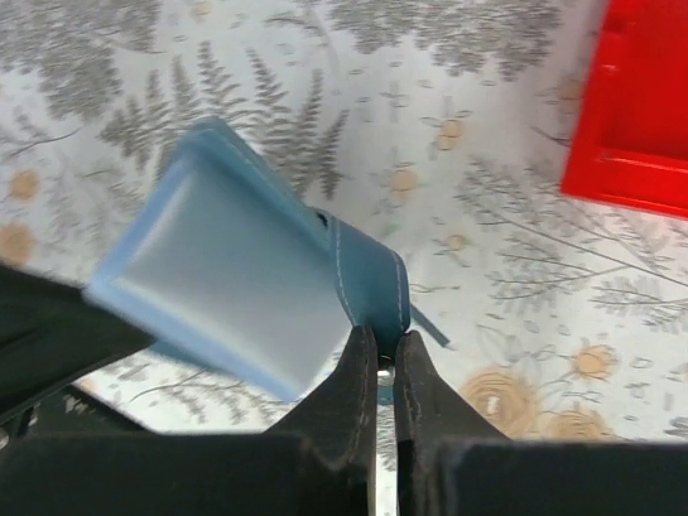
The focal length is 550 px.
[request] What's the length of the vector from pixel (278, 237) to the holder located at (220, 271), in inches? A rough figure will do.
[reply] 1 in
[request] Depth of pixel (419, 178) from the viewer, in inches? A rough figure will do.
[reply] 11 in
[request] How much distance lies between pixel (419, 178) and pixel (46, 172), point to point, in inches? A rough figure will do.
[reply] 9 in
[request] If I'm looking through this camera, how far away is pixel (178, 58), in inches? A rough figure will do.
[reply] 13 in
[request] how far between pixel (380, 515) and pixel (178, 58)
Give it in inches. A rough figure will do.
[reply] 12 in
